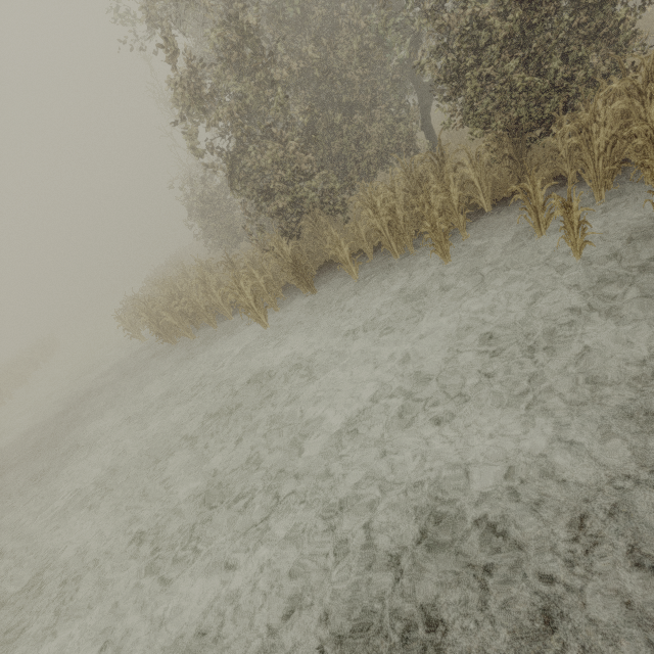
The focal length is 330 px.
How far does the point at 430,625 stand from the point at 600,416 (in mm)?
2512

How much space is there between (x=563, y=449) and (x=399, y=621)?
2.21 metres

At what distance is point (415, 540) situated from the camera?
10.7 ft

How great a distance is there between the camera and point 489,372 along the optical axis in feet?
14.3

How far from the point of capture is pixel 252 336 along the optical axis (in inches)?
376

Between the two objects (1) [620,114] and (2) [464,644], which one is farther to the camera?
(1) [620,114]

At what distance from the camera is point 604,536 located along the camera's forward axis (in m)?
2.59

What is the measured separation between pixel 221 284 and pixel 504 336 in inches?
399

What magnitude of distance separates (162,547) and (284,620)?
2.64m

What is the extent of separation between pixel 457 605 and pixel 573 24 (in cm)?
981

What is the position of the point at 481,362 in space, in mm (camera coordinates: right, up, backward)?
(2160, -492, -4562)

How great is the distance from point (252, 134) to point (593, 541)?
1153cm

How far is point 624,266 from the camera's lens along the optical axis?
456cm

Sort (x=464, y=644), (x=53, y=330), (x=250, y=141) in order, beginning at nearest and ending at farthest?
(x=464, y=644), (x=250, y=141), (x=53, y=330)

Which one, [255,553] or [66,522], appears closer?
[255,553]

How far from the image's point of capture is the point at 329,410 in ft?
17.8

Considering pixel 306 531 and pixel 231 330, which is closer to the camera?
pixel 306 531

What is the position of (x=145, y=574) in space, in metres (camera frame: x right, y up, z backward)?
(-2.60, -3.55, -4.68)

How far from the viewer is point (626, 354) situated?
142 inches

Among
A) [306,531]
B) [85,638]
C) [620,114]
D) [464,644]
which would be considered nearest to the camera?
[464,644]

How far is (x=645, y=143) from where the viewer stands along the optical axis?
4816 millimetres

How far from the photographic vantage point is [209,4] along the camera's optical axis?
24.2 feet

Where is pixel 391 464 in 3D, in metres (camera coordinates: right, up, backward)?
(0.80, -1.70, -4.05)
